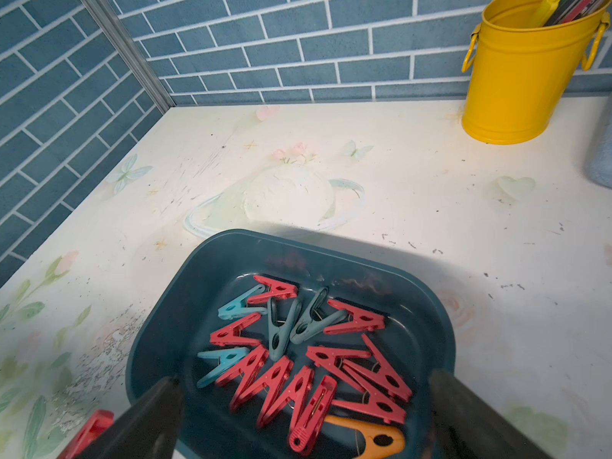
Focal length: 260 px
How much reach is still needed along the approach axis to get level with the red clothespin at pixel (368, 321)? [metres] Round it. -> 0.12m along the approach axis.
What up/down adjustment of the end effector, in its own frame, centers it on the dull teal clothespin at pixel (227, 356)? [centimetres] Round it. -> It's 13cm down in the gripper's frame.
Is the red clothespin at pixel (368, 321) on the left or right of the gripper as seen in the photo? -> Right.
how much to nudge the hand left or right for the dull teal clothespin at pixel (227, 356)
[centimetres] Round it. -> Close to 7cm left.
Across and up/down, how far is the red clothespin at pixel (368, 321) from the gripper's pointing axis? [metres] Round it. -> Shift 0.06m right and 0.08m down.
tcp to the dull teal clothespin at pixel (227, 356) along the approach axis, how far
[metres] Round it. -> Still 0.12m.
